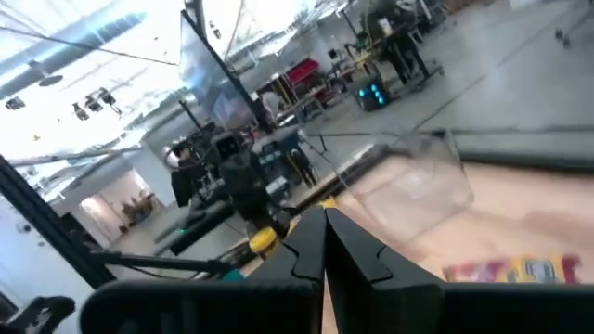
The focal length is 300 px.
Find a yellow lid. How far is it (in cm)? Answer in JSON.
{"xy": [263, 239], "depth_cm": 51.0}
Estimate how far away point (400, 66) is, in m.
4.031
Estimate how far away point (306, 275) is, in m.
0.060
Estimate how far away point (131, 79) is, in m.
3.768
